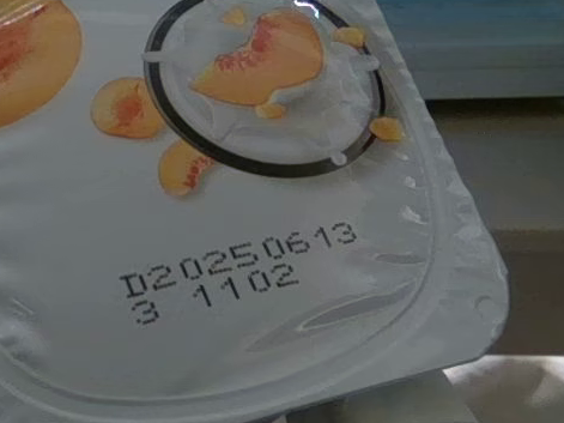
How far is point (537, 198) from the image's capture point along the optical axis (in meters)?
0.496

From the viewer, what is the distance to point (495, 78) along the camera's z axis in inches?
22.18

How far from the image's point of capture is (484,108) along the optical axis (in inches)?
22.95

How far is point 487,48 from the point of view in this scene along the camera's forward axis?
552mm

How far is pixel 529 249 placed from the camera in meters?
0.476

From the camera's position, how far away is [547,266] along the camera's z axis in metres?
0.485
